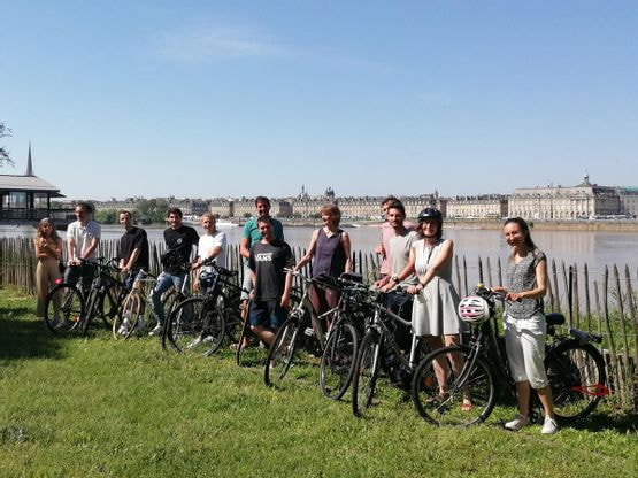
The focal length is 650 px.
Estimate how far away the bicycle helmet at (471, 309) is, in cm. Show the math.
Edge pixels: (457, 309), (489, 309)
Actual size ≈ 24.0 cm
Size in pixels = 489 - 457 = 32 px
Depth = focal length · actual size / size in pixels = 650 · 24.0 / 32 = 487.5 cm
